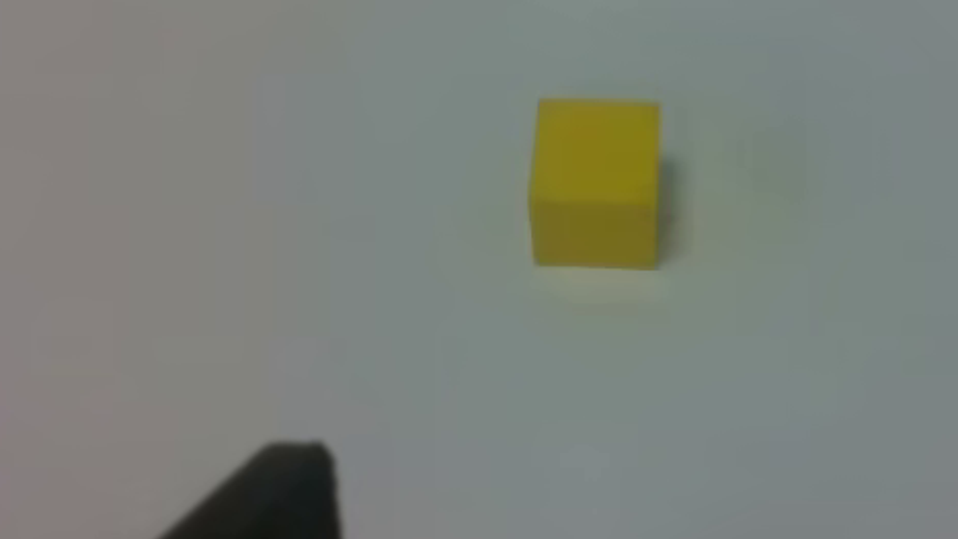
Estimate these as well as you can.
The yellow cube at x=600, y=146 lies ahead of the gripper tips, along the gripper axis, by twenty-six centimetres.
